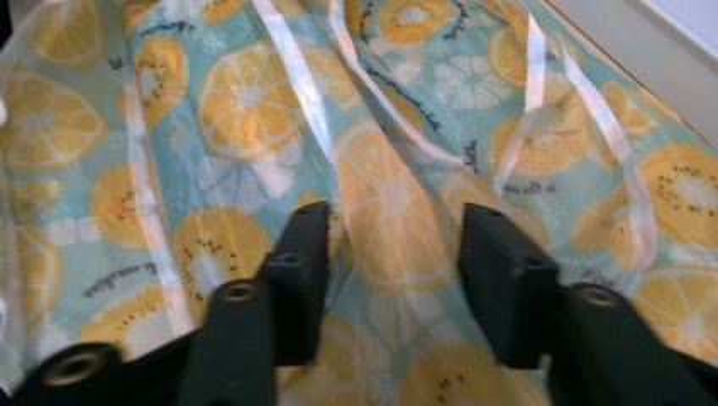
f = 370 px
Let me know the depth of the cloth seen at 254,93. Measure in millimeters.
139 mm.

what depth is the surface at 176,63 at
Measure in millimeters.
158 mm.

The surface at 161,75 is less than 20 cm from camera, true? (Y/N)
Y.

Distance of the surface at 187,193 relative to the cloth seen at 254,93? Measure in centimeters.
4.5 cm.

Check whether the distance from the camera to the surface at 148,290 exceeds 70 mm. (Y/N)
Y.

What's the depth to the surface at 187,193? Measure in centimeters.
13.7 cm.

